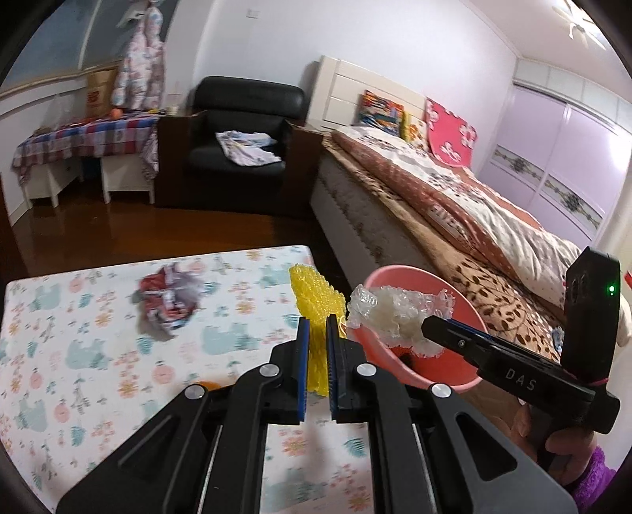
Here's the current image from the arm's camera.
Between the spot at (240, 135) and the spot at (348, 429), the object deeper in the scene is the spot at (240, 135).
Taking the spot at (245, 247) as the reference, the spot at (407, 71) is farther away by 39.2 cm.
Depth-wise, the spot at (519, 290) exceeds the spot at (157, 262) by 19.9 cm.
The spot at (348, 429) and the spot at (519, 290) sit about 58.6 cm from each other.
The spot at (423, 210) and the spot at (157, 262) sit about 67.5 cm from each other.
